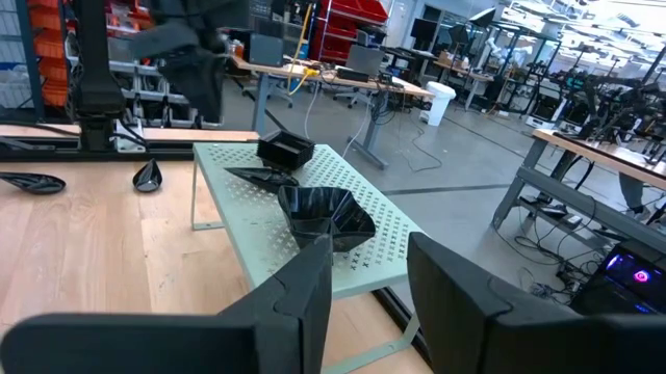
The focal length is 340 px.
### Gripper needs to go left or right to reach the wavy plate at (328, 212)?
left

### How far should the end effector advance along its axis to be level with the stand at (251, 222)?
~23cm

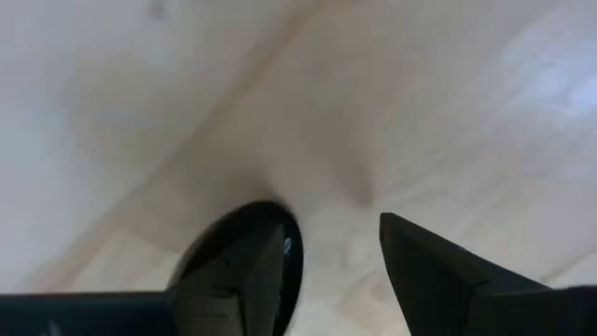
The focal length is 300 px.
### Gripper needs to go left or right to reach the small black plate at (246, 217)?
left

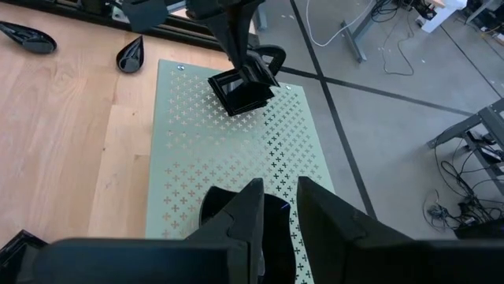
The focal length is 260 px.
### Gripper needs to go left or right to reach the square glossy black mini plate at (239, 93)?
left

